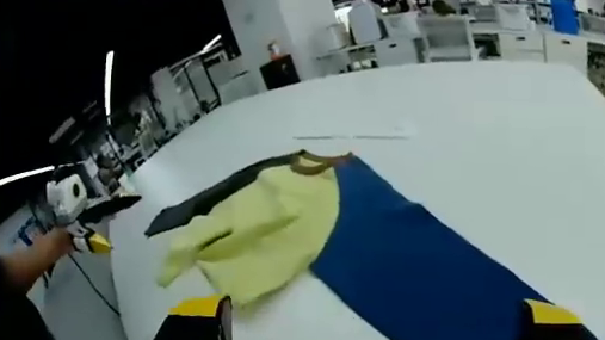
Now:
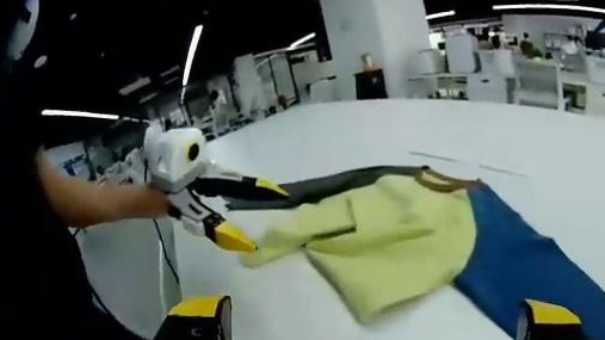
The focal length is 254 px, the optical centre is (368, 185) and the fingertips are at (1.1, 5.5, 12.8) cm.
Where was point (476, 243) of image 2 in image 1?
[337, 223]
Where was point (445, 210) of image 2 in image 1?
[312, 193]
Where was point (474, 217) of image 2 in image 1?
[338, 195]
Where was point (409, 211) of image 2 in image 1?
[277, 202]
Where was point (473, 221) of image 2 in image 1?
[337, 199]
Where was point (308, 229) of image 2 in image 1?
[195, 240]
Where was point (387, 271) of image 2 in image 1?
[255, 268]
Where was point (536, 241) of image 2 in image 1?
[403, 209]
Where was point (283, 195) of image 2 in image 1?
[181, 211]
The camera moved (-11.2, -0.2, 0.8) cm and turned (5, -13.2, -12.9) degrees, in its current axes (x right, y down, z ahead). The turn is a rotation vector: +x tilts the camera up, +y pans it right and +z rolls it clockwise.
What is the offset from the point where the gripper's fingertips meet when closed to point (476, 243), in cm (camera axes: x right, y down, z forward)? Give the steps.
In image 1: (337, 223)
Lens distortion: too large to triangulate
Depth ≈ 28.3 cm
Right of the camera ≈ 13.1 cm
Down from the camera ≈ 7.1 cm
Offset = (right, down, depth) - fingertips = (13.1, 7.1, 28.3) - (1.1, 5.5, 12.8) = (12.0, 1.6, 15.5) cm
If I closed now, would that point be between the fingertips? no
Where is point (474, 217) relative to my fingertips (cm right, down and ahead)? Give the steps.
In image 1: (338, 195)
Lens distortion: too large to triangulate
Depth ≈ 32.5 cm
Right of the camera ≈ 14.4 cm
Down from the camera ≈ 4.4 cm
Offset = (right, down, depth) - fingertips = (14.4, 4.4, 32.5) - (1.1, 5.5, 12.8) = (13.3, -1.1, 19.7) cm
If I closed now, would that point be between the fingertips? no
